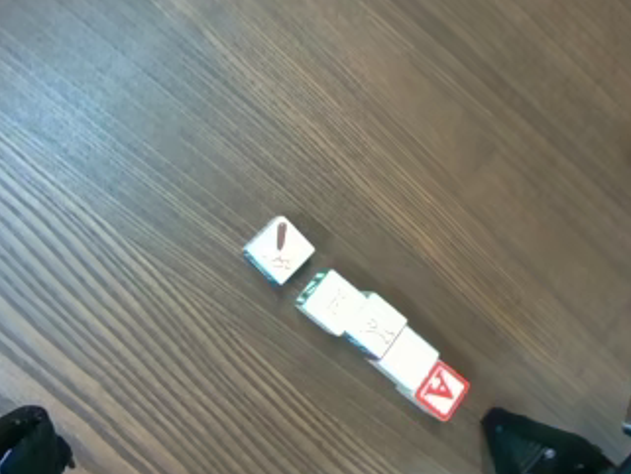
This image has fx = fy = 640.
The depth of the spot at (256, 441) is 407 millimeters.
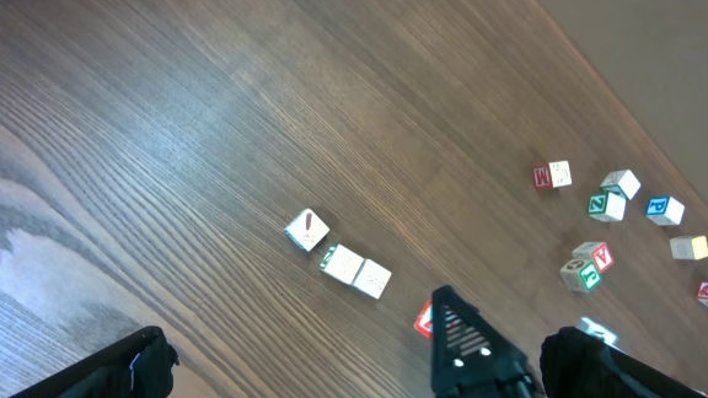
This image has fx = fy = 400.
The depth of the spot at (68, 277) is 349 millimeters.
